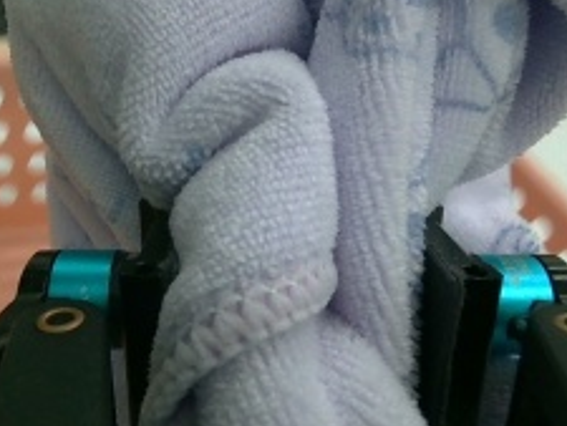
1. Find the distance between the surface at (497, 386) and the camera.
roughly 8.1 centimeters
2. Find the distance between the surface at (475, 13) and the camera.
roughly 7.8 centimeters
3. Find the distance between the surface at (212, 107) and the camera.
roughly 7.4 centimeters
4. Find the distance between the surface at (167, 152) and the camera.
roughly 7.6 centimeters
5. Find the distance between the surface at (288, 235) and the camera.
roughly 6.7 centimeters
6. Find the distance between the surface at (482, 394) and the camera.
roughly 8.1 centimeters
